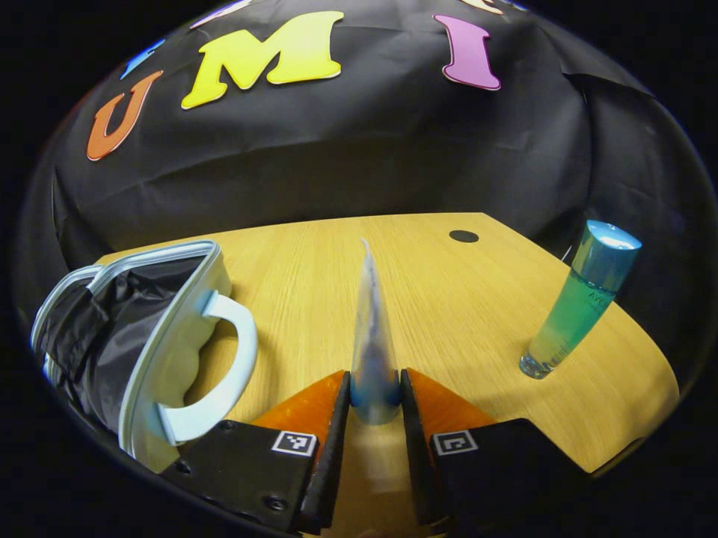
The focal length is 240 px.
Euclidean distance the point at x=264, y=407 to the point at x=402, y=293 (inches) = 7
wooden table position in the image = x=441, y=300
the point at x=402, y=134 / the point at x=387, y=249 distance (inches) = 11
